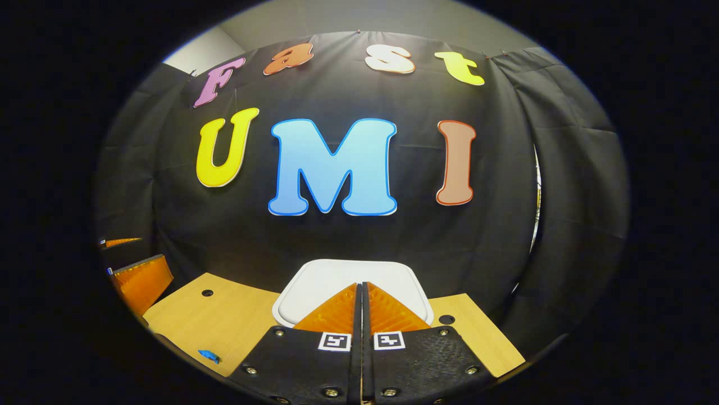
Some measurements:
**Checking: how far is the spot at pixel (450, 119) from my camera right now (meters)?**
0.46 metres

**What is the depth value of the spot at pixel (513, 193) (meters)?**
0.47 metres

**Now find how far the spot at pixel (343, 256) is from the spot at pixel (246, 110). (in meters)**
0.64 metres

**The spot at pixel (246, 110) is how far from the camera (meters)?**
0.43 metres

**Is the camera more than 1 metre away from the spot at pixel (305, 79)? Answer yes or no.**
no

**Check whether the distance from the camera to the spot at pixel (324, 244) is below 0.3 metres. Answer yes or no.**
no

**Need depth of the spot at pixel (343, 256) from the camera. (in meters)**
0.51 metres

